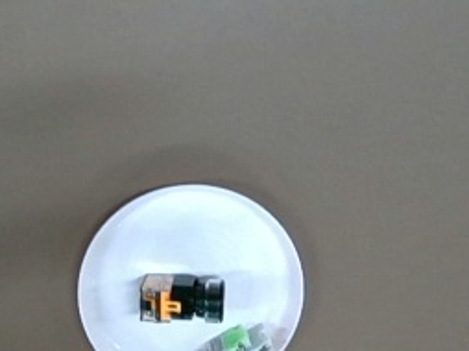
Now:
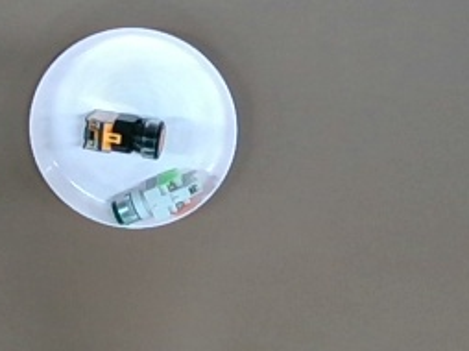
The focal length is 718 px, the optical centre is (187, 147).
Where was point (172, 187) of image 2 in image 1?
[241, 350]
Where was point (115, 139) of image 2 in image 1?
[175, 308]
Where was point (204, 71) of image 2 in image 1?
[259, 219]
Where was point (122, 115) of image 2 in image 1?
[177, 277]
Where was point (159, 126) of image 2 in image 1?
[220, 286]
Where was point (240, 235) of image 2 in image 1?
out of view
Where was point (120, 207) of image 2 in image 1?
out of view
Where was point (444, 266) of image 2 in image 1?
out of view
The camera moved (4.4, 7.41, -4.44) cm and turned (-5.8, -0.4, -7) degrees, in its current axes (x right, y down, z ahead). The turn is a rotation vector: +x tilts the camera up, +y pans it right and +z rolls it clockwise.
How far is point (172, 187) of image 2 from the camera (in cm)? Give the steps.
In image 1: (241, 350)
Lens distortion: small
Corrected for the turn = (241, 350) rotated by (5.8, 0.4, 7) degrees = (225, 279)
Disparity in y = 279 - 187 = 92 px
Pixels from centre = 279 - 147 = 132 px
Depth = (focal length × move down - pixels from centre × move ahead) / disparity = (718 × 7.41 - 132 × (-4.44)) / 92 = (5320.38 - (-586.08)) / 92 = 5906.46 / 92 = 64.2 cm
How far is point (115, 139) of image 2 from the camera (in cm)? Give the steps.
In image 1: (175, 308)
Lens distortion: small
Corrected for the turn = (175, 308) rotated by (5.8, 0.4, 7) degrees = (165, 231)
Disparity in y = 231 - 139 = 92 px
Pixels from centre = 231 - 147 = 84 px
Depth = (focal length × move down - pixels from centre × move ahead) / disparity = (718 × 7.41 - 84 × (-4.44)) / 92 = (5320.38 - (-372.96)) / 92 = 5693.34 / 92 = 61.9 cm
